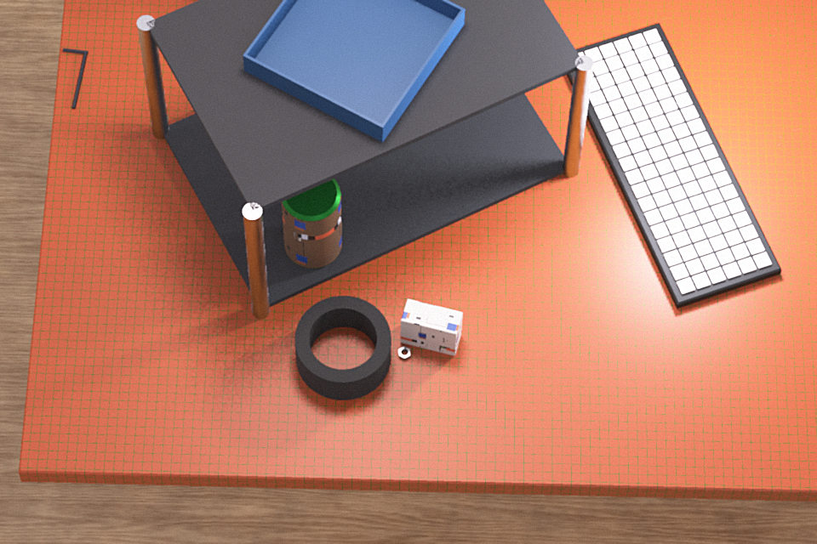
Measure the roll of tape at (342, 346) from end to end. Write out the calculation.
Real size ≈ 11.7 cm
Edges: (342, 296), (342, 399)
Size in pixels = 399 − 296 = 103 px
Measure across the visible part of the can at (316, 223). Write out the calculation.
Real size ≈ 6.4 cm
Edges: (284, 226), (340, 222)
Size in pixels = √((340 − 284)² + (226 − 222)²) = 56 px
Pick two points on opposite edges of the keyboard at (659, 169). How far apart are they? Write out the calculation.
Real size ≈ 13.2 cm
Edges: (621, 188), (718, 142)
Size in pixels = √((718 − 621)² + (188 − 142)²) = 107 px
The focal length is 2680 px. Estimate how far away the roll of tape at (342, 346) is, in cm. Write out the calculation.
Distance from the camera = focal length × real size ÷ size in pixels = 2680 × 11.7 ÷ 103 = 304.4 cm
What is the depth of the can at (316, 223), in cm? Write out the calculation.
Distance from the camera = focal length × real size ÷ size in pixels = 2680 × 6.4 ÷ 56 = 306.3 cm
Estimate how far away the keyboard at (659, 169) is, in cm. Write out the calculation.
Distance from the camera = focal length × real size ÷ size in pixels = 2680 × 13.2 ÷ 107 = 330.6 cm
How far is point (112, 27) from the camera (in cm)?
322.6
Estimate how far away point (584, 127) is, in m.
3.043
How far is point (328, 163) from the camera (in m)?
2.869
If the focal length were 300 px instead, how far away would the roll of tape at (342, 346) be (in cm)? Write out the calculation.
Distance from the camera = focal length × real size ÷ size in pixels = 300 × 11.7 ÷ 103 = 34.1 cm
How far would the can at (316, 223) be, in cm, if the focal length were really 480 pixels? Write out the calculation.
Distance from the camera = focal length × real size ÷ size in pixels = 480 × 6.4 ÷ 56 = 54.9 cm
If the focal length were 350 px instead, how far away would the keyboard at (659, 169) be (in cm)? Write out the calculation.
Distance from the camera = focal length × real size ÷ size in pixels = 350 × 13.2 ÷ 107 = 43.2 cm
